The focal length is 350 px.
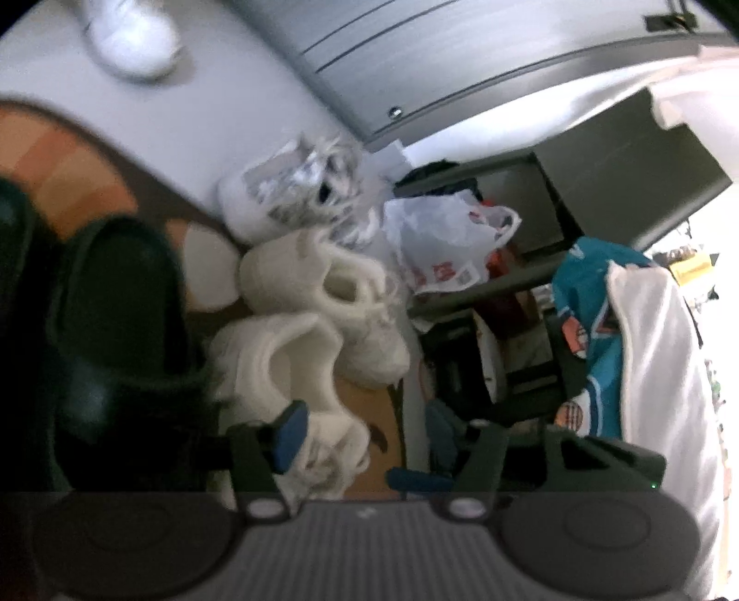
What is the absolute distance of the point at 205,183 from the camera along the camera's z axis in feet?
0.958

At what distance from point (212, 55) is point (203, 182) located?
0.887 ft

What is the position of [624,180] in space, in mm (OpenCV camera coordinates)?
(504, -271, 468)

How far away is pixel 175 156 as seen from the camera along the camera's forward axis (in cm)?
26.3

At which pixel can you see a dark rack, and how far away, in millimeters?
(508,278), 560 millimeters

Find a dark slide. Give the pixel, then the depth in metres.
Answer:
(116,324), 0.139 metres

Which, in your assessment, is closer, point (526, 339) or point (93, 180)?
point (93, 180)

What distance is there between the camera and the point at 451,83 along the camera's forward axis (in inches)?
23.43

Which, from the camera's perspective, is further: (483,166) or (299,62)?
(483,166)

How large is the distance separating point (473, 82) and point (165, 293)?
0.750 metres

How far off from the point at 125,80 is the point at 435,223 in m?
0.569

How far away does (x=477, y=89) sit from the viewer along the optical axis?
59.2cm

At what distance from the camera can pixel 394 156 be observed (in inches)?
30.16

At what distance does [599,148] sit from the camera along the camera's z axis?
0.526 metres

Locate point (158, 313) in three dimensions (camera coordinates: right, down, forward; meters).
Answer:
(-0.117, -0.004, 0.166)

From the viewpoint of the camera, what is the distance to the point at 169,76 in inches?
10.58

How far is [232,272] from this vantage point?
29.5cm

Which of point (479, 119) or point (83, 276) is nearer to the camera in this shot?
point (83, 276)

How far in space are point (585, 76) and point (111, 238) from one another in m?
0.902

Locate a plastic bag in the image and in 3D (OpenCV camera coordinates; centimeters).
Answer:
[448,245], at (15.9, -14.2, 61.6)
